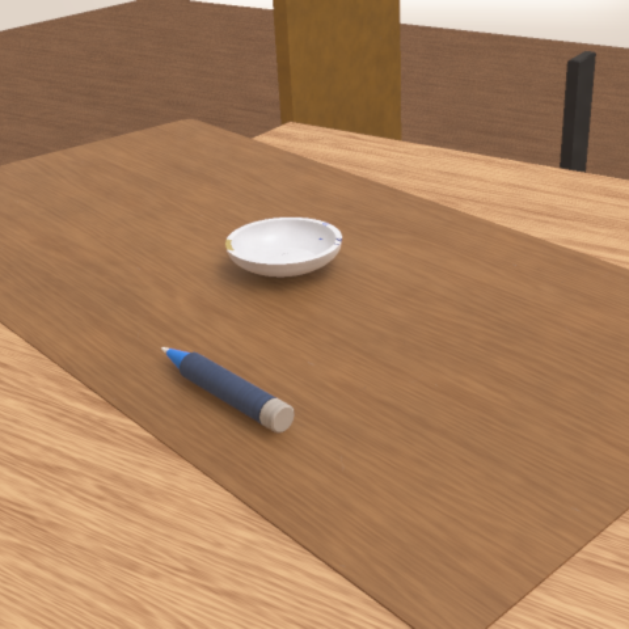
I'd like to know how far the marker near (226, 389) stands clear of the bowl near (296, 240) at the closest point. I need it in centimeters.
10

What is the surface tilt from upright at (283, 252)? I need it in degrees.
88

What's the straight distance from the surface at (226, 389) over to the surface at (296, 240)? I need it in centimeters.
21

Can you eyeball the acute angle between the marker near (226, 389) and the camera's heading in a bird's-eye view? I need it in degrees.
41

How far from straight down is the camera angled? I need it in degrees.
62

